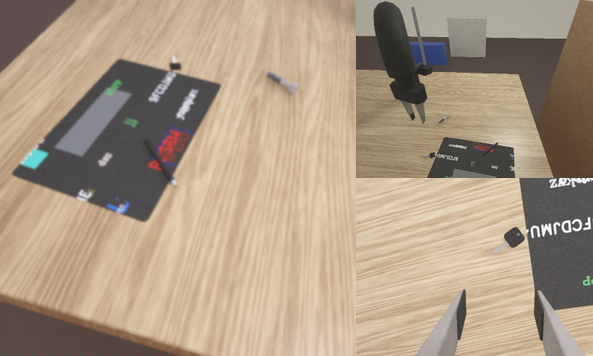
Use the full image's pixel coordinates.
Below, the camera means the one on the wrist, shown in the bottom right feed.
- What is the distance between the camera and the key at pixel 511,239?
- 35.4 cm
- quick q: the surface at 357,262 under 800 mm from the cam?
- Yep
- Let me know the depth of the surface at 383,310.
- 40.8 cm
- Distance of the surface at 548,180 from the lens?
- 33.0 cm
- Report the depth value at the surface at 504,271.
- 37.1 cm
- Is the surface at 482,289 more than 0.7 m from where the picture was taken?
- Nope
